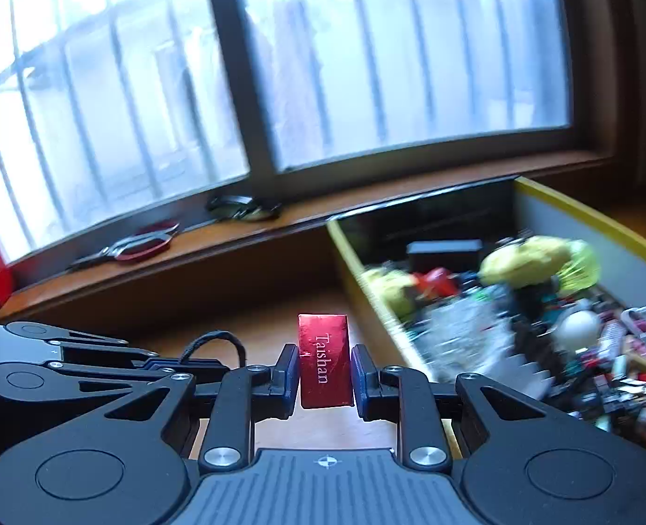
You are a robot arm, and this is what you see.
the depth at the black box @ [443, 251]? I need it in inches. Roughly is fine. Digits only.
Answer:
16
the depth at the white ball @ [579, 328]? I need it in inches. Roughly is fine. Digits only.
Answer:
10
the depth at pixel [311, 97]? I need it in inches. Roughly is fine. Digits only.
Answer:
22
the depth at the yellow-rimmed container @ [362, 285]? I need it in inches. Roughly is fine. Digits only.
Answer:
13
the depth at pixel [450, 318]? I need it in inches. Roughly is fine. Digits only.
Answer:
10
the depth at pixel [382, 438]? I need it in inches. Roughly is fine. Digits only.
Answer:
11
